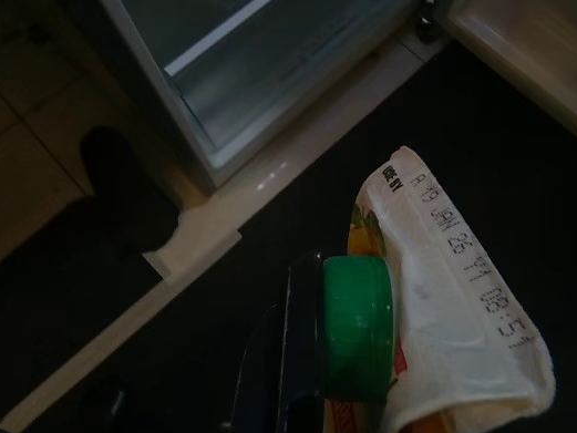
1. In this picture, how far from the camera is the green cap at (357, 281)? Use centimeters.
About 9.1 cm
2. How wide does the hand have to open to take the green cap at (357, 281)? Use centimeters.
About 1.3 cm
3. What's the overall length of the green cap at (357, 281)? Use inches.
About 1.1 in
